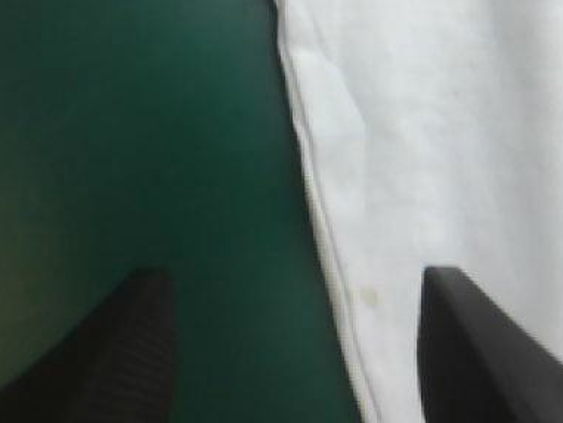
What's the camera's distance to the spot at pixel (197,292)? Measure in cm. 18.5
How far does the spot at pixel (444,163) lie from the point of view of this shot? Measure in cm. 17.4
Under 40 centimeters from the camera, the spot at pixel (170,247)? yes
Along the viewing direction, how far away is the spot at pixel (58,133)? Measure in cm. 17.6
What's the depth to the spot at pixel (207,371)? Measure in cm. 19.0
